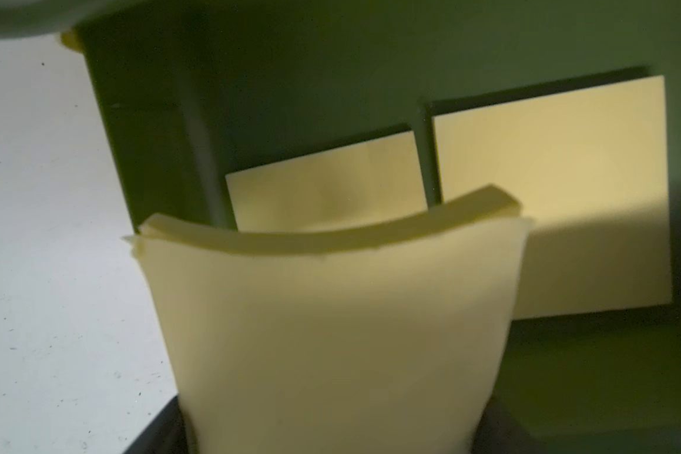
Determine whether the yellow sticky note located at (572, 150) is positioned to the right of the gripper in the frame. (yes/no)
Yes
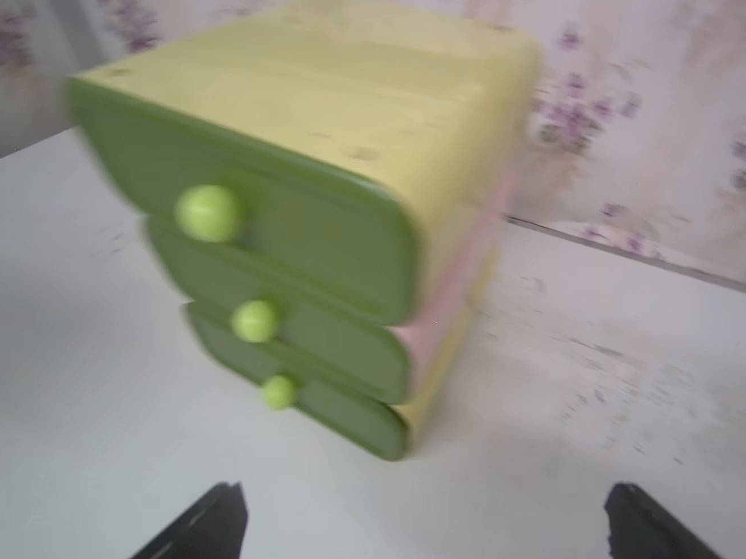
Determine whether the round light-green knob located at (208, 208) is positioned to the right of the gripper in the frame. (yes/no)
No
